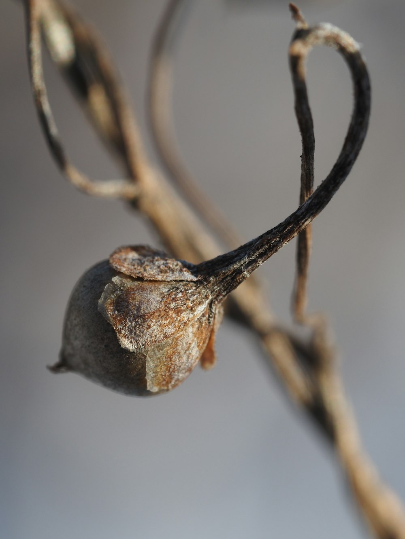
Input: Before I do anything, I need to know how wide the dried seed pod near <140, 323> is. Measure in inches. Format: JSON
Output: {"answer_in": 0.3}
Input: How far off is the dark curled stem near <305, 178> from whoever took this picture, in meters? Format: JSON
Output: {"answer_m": 0.045}
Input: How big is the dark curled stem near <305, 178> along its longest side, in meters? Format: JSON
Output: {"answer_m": 0.018}
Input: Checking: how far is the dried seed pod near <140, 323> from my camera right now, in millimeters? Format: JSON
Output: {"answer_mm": 46}
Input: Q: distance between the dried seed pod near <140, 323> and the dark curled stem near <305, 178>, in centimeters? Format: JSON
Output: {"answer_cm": 1.2}
